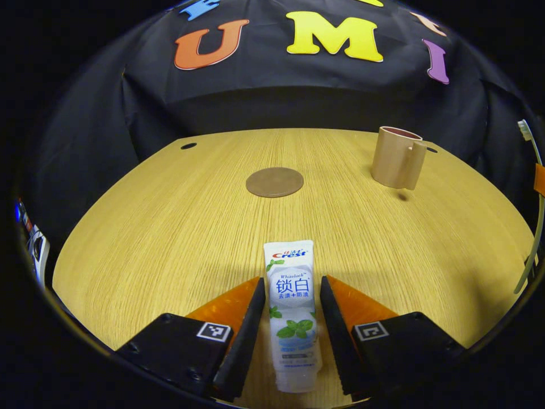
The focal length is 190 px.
Query: Say which is more distant from the camera: the spot at (183, 314) or the spot at (197, 262).
1) the spot at (183, 314) 2) the spot at (197, 262)
Result: 2
Query: Which sits further from the lens, the spot at (265, 320) or the spot at (335, 236)?
1) the spot at (335, 236) 2) the spot at (265, 320)
Result: 1
Query: The spot at (226, 163) further away than the spot at (199, 310)?
1) No 2) Yes
Result: 2
Query: How far from the camera would you say the spot at (332, 96) is?
1) 106.2 centimetres 2) 484.7 centimetres 3) 49.7 centimetres 4) 226.9 centimetres
Result: 3
